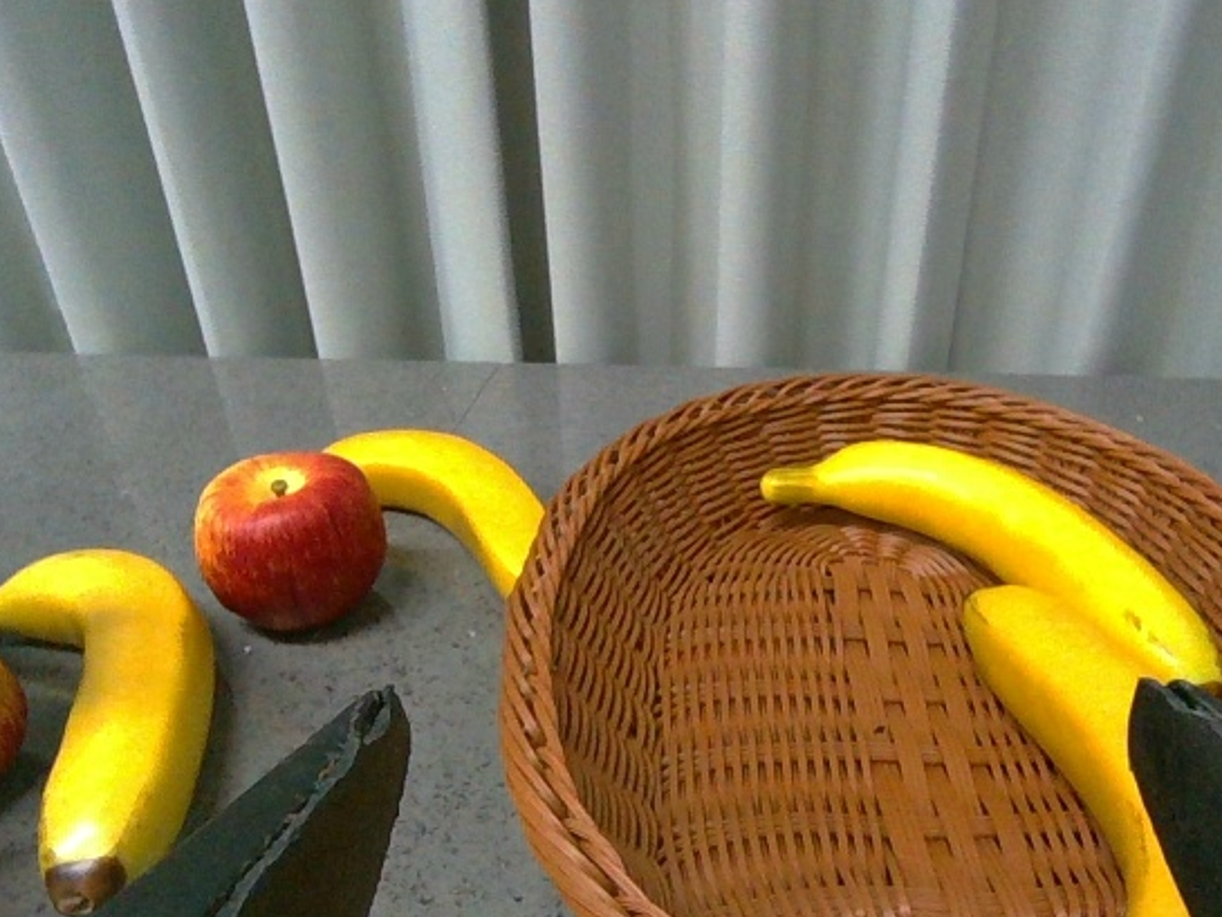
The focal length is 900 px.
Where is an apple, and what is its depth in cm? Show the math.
Position in the image: (292, 541)
Opposite edges: (278, 454), (303, 627)
Apparent size = √((303 - 278)² + (627 - 454)²) = 175 px
Actual size ≈ 7.1 cm
Distance from the camera = focal length × actual size / apparent size = 900 × 7.1 / 175 = 36.5 cm
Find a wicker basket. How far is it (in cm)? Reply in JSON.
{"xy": [785, 808], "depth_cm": 27.0}
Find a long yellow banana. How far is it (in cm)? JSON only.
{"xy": [122, 776], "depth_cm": 25.2}
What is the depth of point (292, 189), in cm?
58.7
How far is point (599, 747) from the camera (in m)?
0.262
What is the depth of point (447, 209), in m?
0.601
